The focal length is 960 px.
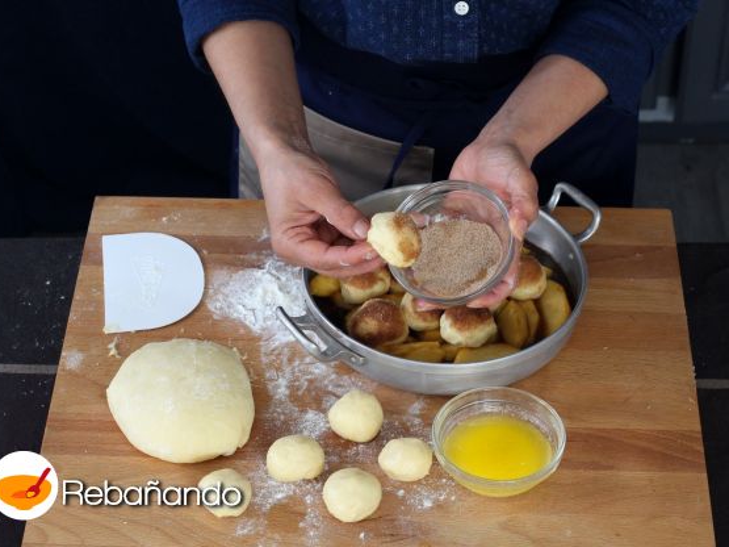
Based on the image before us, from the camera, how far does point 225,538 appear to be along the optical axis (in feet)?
3.63

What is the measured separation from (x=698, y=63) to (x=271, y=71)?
5.29 feet

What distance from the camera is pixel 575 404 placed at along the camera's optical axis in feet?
4.06

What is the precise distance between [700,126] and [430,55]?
1.66 m

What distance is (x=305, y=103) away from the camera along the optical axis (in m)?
1.60

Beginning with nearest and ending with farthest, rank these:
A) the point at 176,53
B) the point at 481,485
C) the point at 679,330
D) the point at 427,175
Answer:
the point at 481,485 < the point at 679,330 < the point at 427,175 < the point at 176,53

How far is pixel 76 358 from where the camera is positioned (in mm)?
1303

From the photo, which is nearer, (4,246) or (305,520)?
(305,520)

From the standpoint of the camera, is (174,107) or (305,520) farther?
(174,107)

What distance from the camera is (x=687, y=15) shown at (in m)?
1.39

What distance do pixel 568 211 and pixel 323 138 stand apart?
418 millimetres

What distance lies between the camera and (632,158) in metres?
1.64

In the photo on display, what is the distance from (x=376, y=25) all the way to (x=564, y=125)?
1.00 feet

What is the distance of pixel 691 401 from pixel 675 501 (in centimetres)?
16

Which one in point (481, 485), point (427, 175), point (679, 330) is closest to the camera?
point (481, 485)

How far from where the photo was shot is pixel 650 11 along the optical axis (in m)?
1.38

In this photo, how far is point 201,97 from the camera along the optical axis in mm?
2405

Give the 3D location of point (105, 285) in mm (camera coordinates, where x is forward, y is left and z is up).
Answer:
(1393, 375, -18)

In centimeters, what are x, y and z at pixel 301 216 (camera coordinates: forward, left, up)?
(127, 8, 8)

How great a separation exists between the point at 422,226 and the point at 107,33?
1264 millimetres

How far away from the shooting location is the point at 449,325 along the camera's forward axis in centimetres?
123

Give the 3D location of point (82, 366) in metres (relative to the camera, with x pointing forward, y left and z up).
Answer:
(1.29, 0.38, -0.12)
